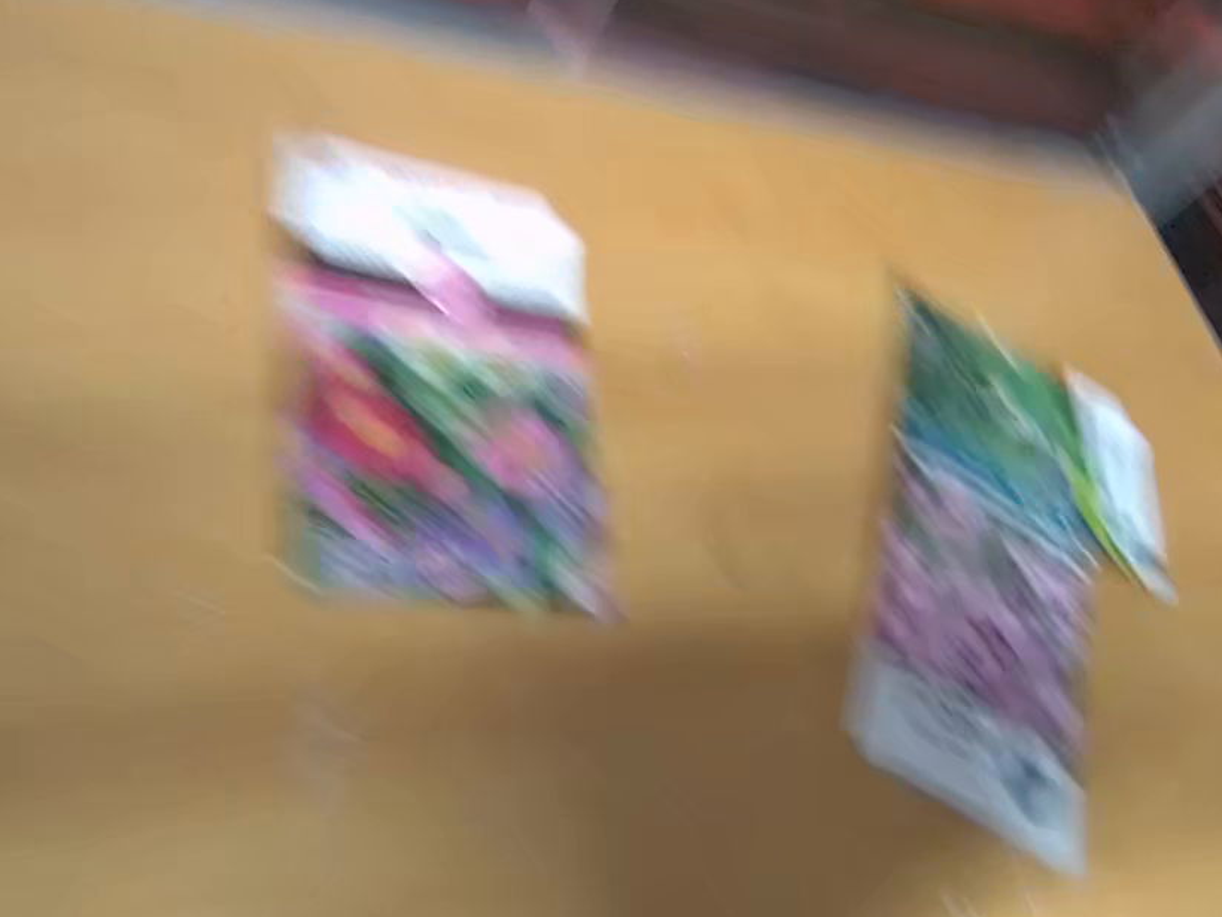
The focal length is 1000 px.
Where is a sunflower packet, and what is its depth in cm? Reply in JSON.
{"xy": [443, 501], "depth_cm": 35.3}
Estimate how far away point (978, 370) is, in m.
0.548
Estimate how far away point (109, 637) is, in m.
0.284
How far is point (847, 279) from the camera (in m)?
0.531
